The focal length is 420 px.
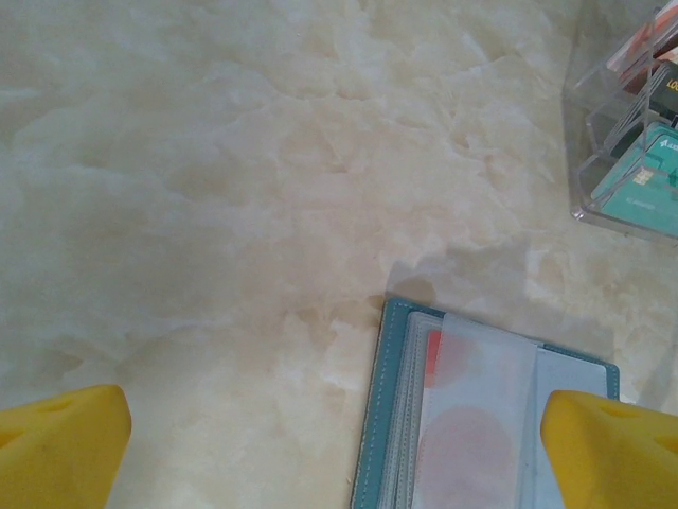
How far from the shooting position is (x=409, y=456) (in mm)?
181

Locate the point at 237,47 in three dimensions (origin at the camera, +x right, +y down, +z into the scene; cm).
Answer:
(-4.7, -10.5, 20.7)

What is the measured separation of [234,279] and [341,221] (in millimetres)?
60

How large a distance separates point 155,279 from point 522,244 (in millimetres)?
204

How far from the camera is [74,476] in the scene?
0.077m

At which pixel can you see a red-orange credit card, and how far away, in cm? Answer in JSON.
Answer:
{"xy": [432, 356], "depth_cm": 19.5}

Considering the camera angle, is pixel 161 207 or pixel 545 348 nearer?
pixel 161 207

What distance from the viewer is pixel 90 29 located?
182mm

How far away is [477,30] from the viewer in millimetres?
279

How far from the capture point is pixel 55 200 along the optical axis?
0.162 metres

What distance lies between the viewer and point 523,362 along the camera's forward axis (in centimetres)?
21.8

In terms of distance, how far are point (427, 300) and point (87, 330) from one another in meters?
0.154

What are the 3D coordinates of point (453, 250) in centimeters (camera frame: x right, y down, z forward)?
(6.7, -0.4, 22.9)

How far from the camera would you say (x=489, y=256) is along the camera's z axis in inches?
9.36

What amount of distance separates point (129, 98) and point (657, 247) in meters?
0.351

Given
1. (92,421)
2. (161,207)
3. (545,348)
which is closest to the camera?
(92,421)

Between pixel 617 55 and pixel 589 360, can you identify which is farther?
pixel 617 55

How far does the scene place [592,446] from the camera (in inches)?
3.05
